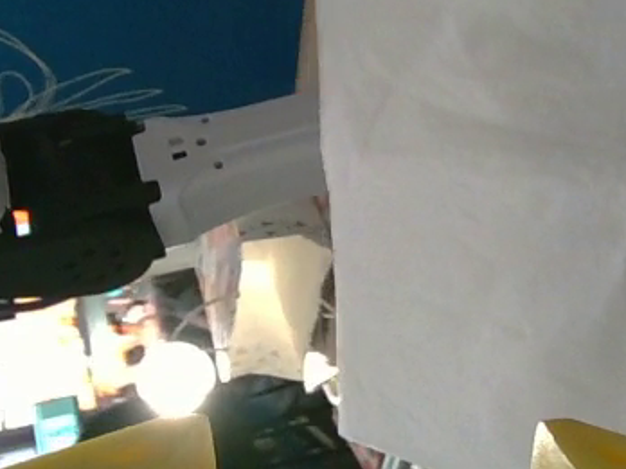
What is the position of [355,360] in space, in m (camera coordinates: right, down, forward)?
(0.014, 0.039, 0.224)

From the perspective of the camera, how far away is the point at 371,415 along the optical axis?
0.226m

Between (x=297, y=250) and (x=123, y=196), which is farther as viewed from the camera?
(x=297, y=250)

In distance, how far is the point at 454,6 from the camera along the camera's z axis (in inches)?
7.14

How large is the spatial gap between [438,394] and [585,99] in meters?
0.094

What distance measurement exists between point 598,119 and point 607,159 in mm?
11

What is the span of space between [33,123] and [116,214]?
3.27 inches

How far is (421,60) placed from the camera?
0.189m

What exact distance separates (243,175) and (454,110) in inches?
9.17

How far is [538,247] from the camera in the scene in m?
0.189

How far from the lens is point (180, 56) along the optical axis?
0.710 metres

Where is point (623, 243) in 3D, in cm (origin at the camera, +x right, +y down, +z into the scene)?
(8.2, 0.2, 18.2)

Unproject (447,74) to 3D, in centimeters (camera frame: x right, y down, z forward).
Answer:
(3.6, -4.3, 18.8)

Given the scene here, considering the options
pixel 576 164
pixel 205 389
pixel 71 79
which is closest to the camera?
pixel 576 164

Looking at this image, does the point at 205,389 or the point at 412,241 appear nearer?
the point at 412,241

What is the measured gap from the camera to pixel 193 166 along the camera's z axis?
1.317ft

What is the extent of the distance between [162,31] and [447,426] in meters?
0.570

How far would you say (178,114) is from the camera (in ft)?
2.469

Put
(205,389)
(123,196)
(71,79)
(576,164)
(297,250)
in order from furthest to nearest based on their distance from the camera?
(205,389) → (297,250) → (71,79) → (123,196) → (576,164)

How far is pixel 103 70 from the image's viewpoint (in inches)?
27.27

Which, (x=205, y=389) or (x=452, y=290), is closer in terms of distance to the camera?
(x=452, y=290)

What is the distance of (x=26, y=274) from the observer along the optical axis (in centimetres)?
38.3
